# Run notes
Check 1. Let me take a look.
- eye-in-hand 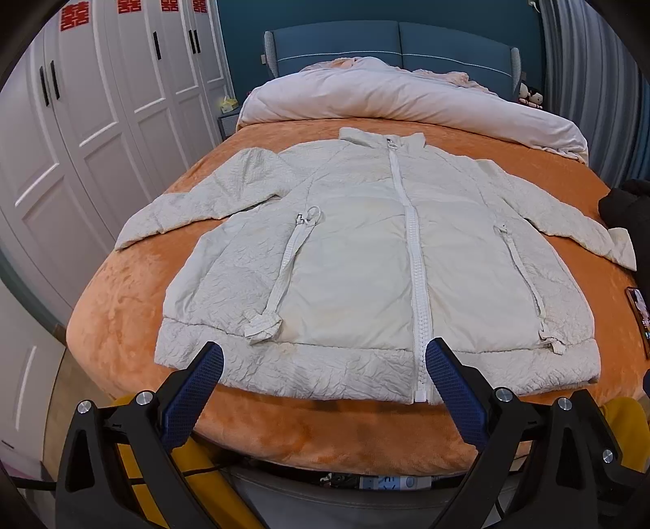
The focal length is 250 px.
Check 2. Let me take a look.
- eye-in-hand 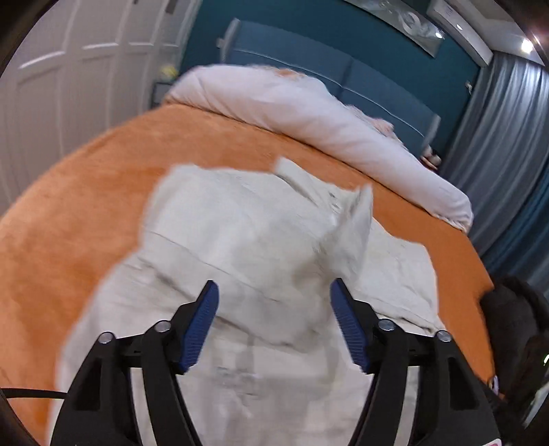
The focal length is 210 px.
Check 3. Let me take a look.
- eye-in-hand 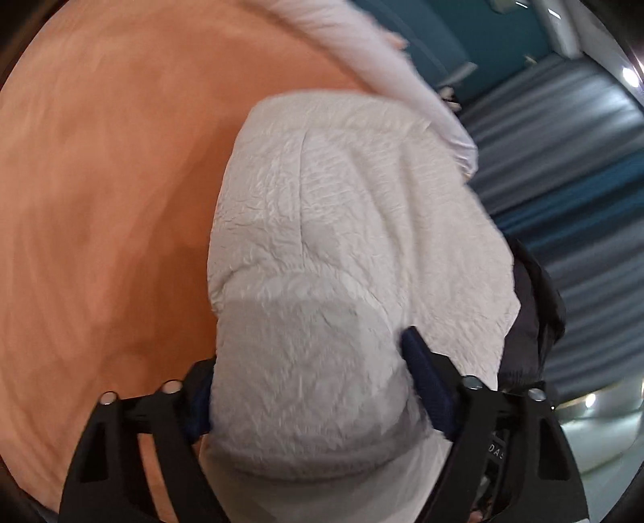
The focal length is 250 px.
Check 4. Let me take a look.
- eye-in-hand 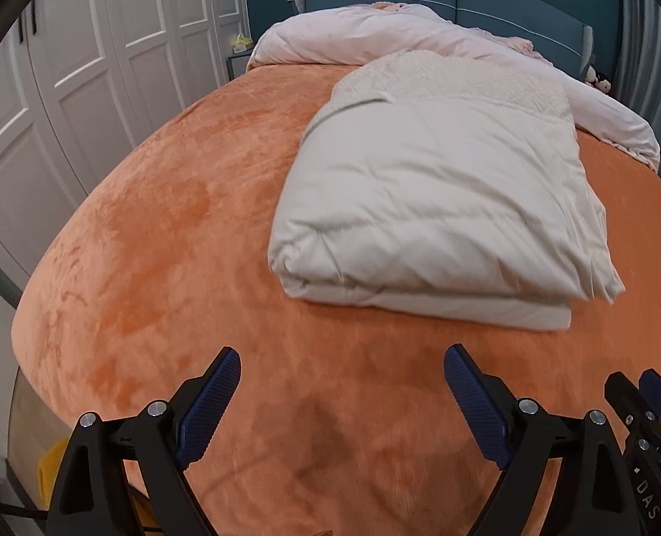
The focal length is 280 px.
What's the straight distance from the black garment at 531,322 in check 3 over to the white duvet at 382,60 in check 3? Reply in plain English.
I get 88.2 cm.
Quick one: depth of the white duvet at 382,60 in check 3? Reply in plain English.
Its depth is about 57.9 cm.
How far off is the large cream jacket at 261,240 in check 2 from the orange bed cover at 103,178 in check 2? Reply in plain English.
Approximately 32.2 cm.
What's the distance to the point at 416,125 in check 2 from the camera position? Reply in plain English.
Roughly 138.5 cm.
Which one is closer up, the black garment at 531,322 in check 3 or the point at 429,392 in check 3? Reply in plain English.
That would be the point at 429,392 in check 3.
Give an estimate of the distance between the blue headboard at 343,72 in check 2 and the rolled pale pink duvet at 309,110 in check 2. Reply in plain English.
Looks like 101.0 cm.
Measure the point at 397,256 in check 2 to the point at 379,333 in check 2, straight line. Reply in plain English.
It's about 34.1 cm.
